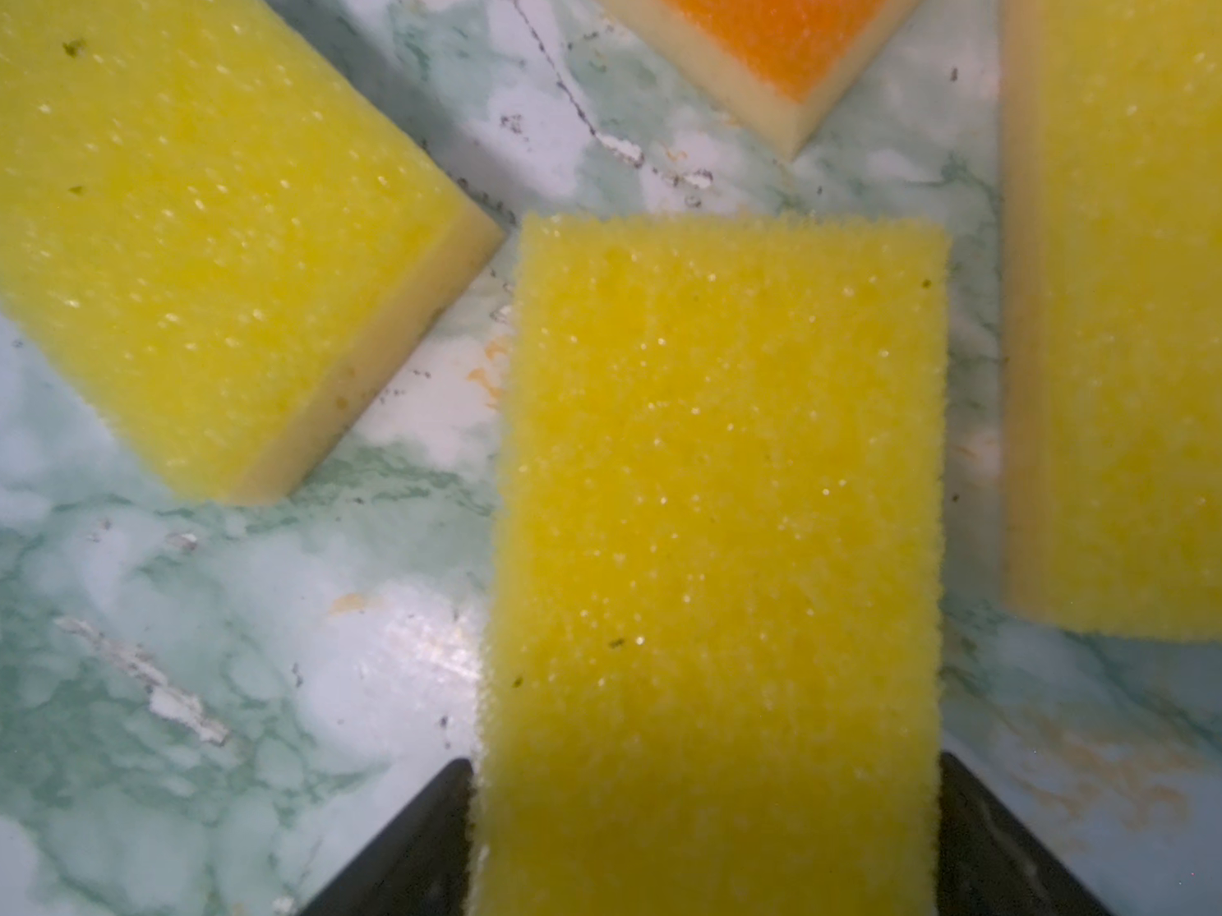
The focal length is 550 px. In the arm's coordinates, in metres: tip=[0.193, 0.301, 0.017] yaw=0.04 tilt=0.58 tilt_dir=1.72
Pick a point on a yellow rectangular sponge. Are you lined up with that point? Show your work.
Yellow rectangular sponge: at (224, 244)
Going straight down, the gripper lands at: (682, 791)
Offset right in the image ≈ -0.082 m
Offset up in the image ≈ 0.088 m
Image right, in the arm's axes = (cos(yaw), sin(yaw)) = (cos(0.04), sin(0.04)) = (0.999, 0.040)
Image up, in the arm's axes = (-sin(yaw), cos(yaw)) = (-0.040, 0.999)
Move = offset right * image right + offset up * image up = -0.082 * (0.999, 0.040) + 0.088 * (-0.040, 0.999) = (-0.085, 0.085) m
New position = tip + move = (0.193, 0.301) + (-0.085, 0.085) = (0.108, 0.386) m
Length of the move = sqrt((-0.085)^2 + 0.085^2) = 0.120 m
Lined up (within 0.02 m)? 0.120 >= 0.02, so no
